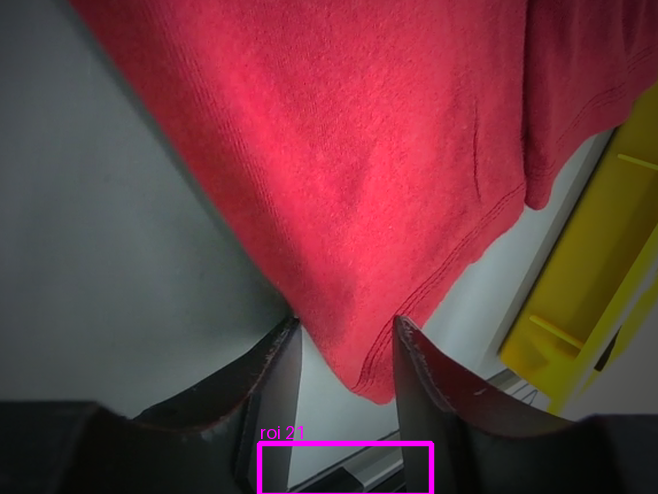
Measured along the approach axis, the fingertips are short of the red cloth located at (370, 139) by 1.2 inches.
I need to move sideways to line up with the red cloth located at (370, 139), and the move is 0.3 inches to the right.
